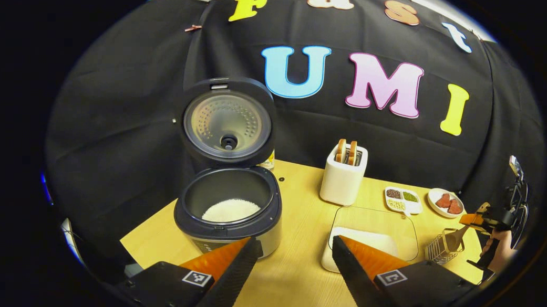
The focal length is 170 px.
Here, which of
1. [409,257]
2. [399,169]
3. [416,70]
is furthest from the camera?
[399,169]

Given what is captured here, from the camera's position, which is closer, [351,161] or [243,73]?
[351,161]

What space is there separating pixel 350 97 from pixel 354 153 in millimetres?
328

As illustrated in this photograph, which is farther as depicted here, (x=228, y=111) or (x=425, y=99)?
(x=425, y=99)

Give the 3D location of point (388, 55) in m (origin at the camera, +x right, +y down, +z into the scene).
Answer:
(0.463, -0.493, 0.468)

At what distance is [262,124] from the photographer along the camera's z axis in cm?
37.0

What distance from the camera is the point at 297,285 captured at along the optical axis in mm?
247

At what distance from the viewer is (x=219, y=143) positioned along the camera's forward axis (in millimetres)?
405

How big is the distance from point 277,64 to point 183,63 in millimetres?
585

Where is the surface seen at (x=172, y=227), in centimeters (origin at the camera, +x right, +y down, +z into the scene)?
(-31.4, 24.1, 39.2)

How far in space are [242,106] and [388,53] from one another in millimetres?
670

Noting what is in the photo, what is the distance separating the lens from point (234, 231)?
25.4 cm

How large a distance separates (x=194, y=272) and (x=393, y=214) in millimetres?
597

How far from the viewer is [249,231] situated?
25.7 cm

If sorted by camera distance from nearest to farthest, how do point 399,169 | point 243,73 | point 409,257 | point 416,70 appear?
1. point 409,257
2. point 416,70
3. point 399,169
4. point 243,73

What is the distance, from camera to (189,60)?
0.769m

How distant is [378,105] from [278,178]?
55.3 cm

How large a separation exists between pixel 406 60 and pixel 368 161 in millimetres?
583

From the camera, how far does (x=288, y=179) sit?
66.1cm

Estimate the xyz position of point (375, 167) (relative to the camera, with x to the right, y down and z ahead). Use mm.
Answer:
(479, 71, 686)

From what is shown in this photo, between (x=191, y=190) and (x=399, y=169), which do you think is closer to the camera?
(x=191, y=190)

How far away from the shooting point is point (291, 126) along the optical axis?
780 millimetres

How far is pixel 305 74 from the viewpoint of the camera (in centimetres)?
66.1
